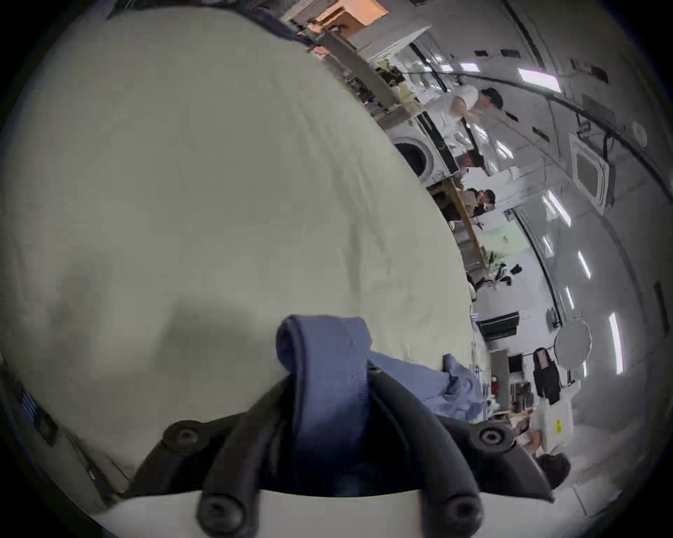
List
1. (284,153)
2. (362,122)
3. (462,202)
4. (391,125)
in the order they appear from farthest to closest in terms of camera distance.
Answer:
(462,202)
(391,125)
(362,122)
(284,153)

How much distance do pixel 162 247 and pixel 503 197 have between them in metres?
7.960

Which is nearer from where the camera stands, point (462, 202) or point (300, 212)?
point (300, 212)

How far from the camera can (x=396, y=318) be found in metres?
0.289

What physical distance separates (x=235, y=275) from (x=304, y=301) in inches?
2.57

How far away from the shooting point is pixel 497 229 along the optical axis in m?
4.466

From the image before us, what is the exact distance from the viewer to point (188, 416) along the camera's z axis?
77 millimetres

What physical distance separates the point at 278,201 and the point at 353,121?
477 millimetres

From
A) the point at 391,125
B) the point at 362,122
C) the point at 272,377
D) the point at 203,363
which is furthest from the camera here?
the point at 391,125

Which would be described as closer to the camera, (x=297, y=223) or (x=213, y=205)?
(x=213, y=205)

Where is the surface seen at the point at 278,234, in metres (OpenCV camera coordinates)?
(-0.053, -0.032, 0.176)

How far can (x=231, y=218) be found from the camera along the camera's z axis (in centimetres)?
14.4

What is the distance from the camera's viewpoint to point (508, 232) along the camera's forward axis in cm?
418.5

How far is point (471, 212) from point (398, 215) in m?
2.534

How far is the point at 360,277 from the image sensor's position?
0.814ft

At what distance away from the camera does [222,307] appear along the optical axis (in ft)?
0.406

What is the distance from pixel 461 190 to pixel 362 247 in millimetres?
2219

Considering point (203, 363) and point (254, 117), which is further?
point (254, 117)

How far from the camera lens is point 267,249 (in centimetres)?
16.3

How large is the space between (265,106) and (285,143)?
78 millimetres

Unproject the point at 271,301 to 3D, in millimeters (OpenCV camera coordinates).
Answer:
(-52, 26, 153)

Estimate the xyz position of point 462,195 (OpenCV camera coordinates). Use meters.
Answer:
(1.425, -0.836, 1.881)

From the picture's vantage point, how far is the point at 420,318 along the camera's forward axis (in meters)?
0.361
